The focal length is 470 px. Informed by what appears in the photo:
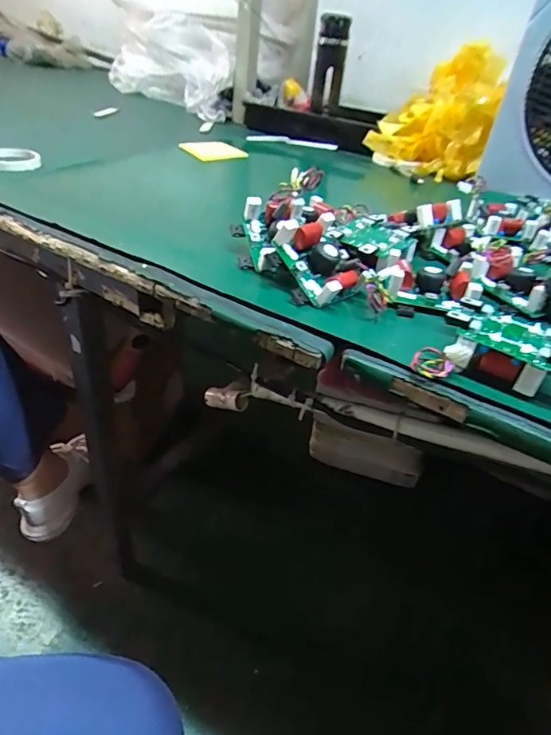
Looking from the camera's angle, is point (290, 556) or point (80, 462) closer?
point (80, 462)

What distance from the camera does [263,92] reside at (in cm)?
118.5

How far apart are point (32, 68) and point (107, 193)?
0.603 meters

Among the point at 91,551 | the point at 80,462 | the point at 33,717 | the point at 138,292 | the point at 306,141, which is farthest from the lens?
the point at 306,141

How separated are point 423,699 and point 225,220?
117.5cm

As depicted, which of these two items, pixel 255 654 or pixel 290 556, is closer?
pixel 255 654

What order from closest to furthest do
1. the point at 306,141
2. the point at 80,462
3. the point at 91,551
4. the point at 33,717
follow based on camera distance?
the point at 33,717 < the point at 80,462 < the point at 91,551 < the point at 306,141

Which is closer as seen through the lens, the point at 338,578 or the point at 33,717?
the point at 33,717

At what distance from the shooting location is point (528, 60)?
777 mm

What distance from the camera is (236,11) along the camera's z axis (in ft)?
3.565

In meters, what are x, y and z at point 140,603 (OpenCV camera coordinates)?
(-0.267, 0.465, 0.922)

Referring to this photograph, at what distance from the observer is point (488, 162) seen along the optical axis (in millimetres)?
909

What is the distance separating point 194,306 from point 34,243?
0.243m

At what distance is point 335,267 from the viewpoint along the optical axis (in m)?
0.467

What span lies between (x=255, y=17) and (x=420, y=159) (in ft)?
1.551

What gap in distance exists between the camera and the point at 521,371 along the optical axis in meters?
0.359

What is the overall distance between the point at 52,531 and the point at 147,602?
10.35 inches

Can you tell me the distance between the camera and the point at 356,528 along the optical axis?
1.055 meters

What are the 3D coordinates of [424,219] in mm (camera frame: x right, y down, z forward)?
(181, -179, 566)

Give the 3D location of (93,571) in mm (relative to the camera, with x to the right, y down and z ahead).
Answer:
(-368, 412, 945)

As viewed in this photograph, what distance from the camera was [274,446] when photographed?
1071 mm

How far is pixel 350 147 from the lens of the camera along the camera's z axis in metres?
1.046

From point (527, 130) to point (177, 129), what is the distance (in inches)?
34.30
